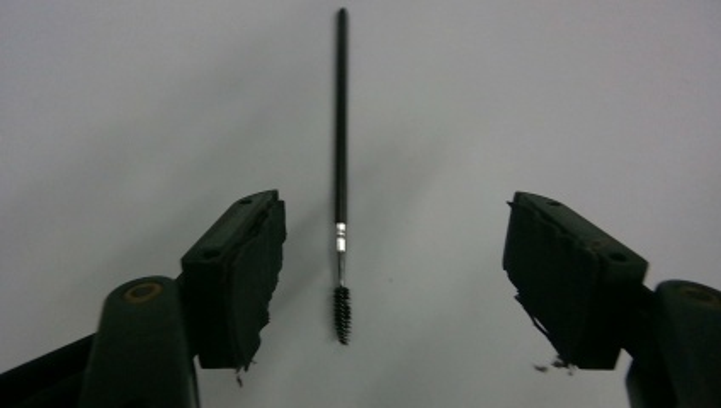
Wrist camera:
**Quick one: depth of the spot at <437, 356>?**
18.4 centimeters

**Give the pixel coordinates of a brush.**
<340, 153>

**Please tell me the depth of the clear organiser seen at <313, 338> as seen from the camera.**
no clear organiser in view

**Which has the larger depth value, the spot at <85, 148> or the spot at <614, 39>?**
the spot at <614, 39>

